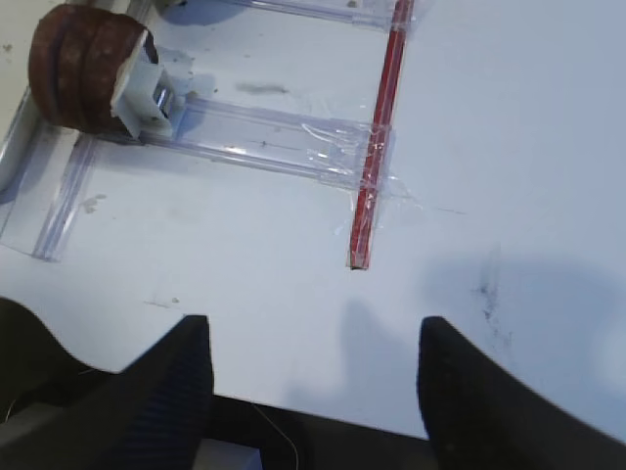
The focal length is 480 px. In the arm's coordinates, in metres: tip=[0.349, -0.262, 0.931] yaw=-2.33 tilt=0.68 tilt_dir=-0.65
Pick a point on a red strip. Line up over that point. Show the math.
Red strip: at (377, 146)
Where the gripper would land: (335, 360)
Gap right in the image ≈ 0.025 m
Gap up in the image ≈ 0.120 m
Image right, in the arm's axes = (cos(yaw), sin(yaw)) = (cos(-2.33), sin(-2.33)) = (-0.688, -0.725)
Image up, in the arm's axes = (-sin(yaw), cos(yaw)) = (0.725, -0.688)
Move = gap right × image right + gap up × image up = 0.025 × (-0.688, -0.725) + 0.120 × (0.725, -0.688) = (0.070, -0.101) m
New position = tip + move = (0.349, -0.262) + (0.070, -0.101) = (0.419, -0.363) m
Length of the move = √(0.070² + (-0.101)²) = 0.123 m
Already lined up (within 0.02 m)? 0.123 ≥ 0.02, so no
